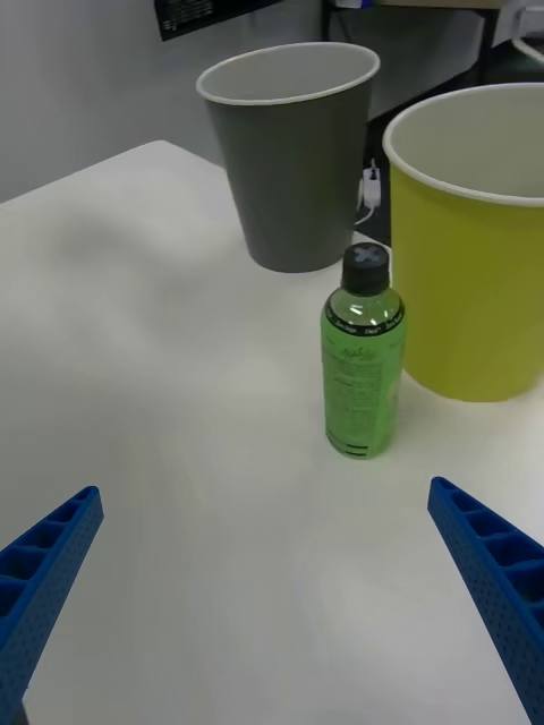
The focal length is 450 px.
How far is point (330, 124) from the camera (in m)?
0.46
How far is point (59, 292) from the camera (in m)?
0.66
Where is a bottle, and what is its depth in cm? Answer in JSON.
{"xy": [363, 331], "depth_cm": 30.0}
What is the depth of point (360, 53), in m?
0.53
